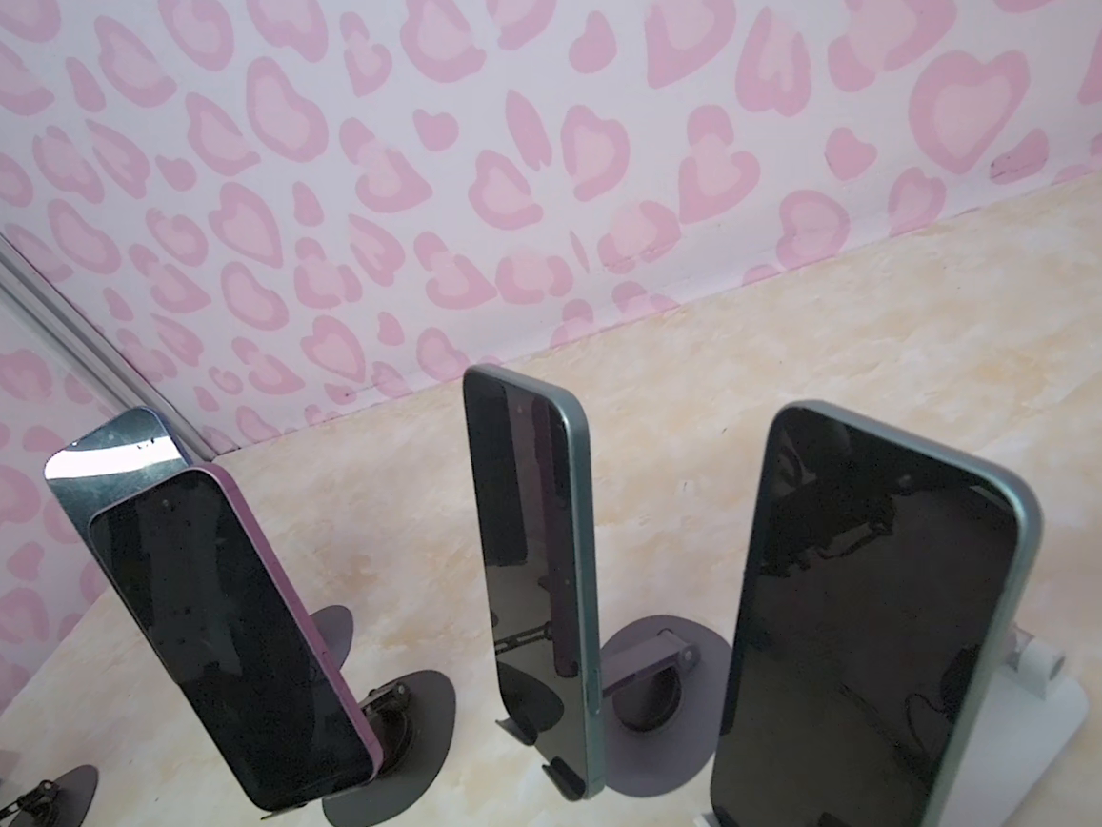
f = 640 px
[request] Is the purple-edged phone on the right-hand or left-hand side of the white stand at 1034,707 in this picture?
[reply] left
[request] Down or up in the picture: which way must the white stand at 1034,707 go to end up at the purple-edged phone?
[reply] up
